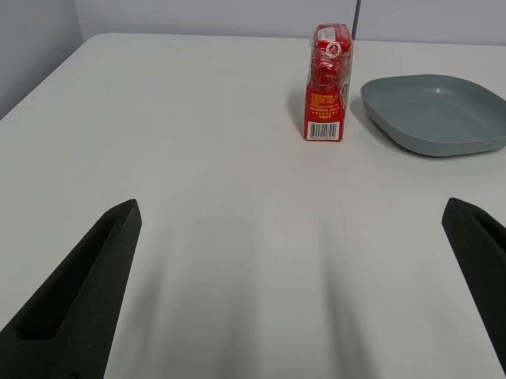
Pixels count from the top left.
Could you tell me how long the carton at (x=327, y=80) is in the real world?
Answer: about 94 millimetres
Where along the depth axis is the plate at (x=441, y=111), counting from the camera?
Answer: about 406 millimetres
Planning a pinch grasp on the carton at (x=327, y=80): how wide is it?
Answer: about 34 millimetres
